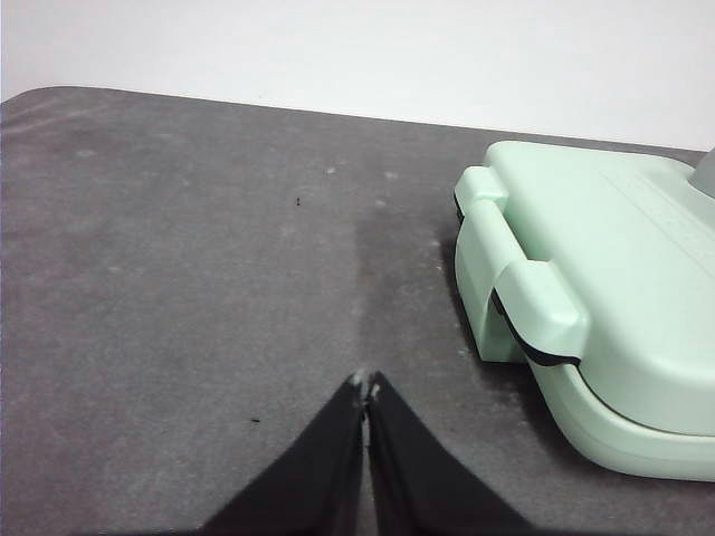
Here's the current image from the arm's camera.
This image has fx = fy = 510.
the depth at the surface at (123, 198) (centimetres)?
41.9 centimetres
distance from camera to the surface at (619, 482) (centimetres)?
24.5 centimetres
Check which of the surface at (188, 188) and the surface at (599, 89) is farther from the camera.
The surface at (599, 89)
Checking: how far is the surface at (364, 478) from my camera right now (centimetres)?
23.1 centimetres
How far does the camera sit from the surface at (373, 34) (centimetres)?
63.5 centimetres
